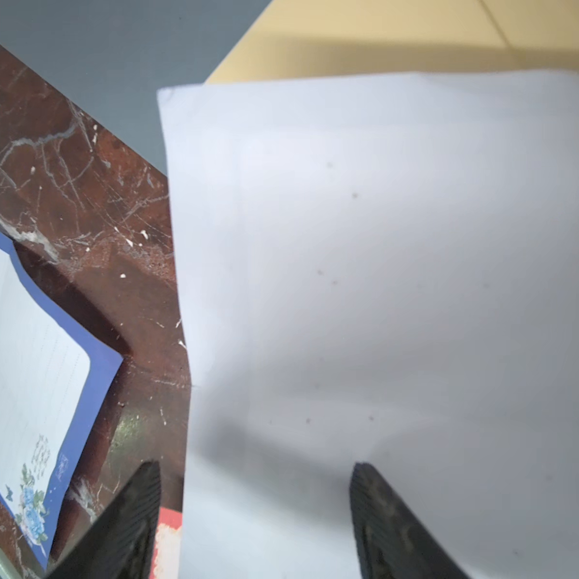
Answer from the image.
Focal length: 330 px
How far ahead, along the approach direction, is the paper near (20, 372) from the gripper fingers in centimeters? 10.5 cm
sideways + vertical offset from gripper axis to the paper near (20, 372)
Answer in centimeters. left by 15.5 cm; down by 5.2 cm
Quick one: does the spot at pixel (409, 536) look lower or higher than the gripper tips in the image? lower
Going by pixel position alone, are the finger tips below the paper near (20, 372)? yes
